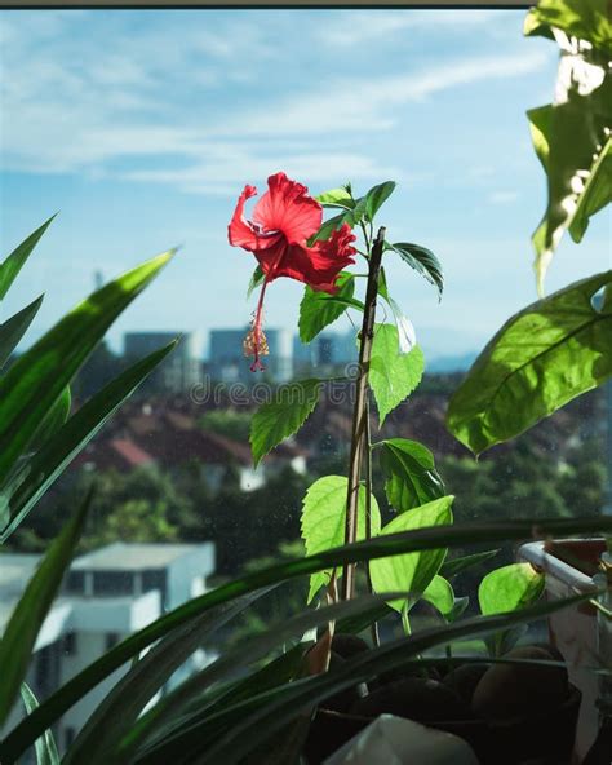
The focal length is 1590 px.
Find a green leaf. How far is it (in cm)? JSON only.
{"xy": [234, 668], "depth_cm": 92.3}
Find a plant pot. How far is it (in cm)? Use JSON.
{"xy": [575, 619], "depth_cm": 116.4}
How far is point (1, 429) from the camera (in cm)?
96.7
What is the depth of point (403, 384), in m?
1.334
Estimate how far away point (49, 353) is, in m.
0.926
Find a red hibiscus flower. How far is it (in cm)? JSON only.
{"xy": [288, 246], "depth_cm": 122.2}
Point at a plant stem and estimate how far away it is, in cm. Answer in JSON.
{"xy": [360, 407], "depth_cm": 117.7}
